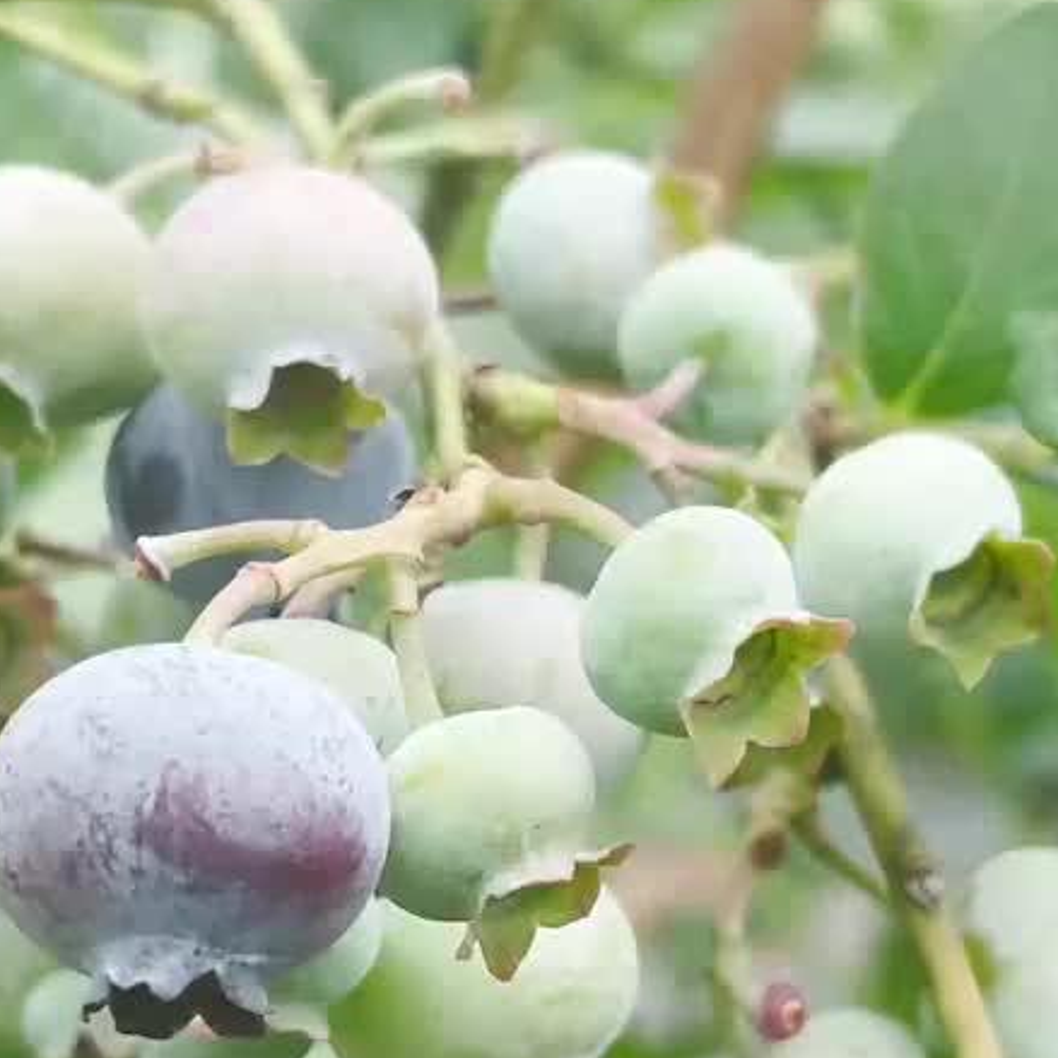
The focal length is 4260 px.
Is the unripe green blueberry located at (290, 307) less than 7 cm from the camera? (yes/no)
no

